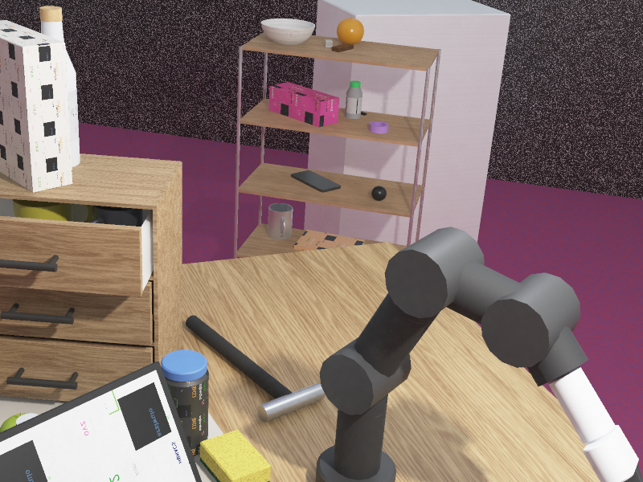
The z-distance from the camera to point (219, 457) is 1.22 metres.
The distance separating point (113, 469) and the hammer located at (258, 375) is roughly 0.38 metres.
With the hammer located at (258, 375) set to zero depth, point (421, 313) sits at -0.41 metres.
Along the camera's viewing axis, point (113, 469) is 1.09 metres out.
